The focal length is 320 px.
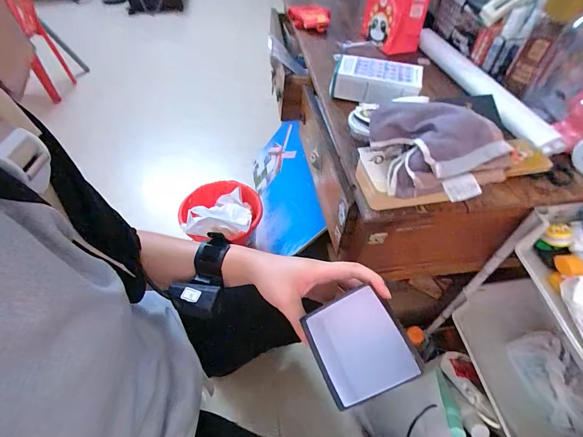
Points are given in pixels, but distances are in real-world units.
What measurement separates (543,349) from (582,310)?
0.27 meters

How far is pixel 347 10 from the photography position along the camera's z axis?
88.4cm

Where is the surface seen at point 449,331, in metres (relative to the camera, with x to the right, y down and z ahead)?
(0.421, 0.302, 0.848)

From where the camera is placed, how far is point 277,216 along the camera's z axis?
114.1cm

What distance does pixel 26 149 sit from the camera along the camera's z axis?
0.21 m

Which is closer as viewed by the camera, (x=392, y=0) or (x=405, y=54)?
(x=392, y=0)

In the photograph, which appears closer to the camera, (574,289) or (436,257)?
(574,289)

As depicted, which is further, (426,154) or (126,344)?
(426,154)

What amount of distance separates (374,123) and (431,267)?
0.32 m

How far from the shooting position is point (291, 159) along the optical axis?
1123 mm

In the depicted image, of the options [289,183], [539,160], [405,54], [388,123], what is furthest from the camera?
[289,183]

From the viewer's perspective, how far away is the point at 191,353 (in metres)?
0.44

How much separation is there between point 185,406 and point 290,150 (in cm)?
90.1

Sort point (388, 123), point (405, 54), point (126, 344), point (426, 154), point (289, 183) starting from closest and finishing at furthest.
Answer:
point (126, 344)
point (426, 154)
point (388, 123)
point (405, 54)
point (289, 183)

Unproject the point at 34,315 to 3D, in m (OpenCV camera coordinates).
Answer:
(-0.159, 0.060, 0.197)

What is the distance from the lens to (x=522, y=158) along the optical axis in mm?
454

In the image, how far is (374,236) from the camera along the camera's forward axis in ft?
1.53

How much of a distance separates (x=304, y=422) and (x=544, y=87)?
0.88 metres

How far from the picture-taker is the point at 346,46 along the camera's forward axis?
699mm

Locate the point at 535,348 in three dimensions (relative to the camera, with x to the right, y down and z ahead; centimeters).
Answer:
(47.2, 25.1, 61.4)

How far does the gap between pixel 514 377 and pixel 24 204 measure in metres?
0.80

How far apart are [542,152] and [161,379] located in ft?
1.98

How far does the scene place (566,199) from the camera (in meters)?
0.44
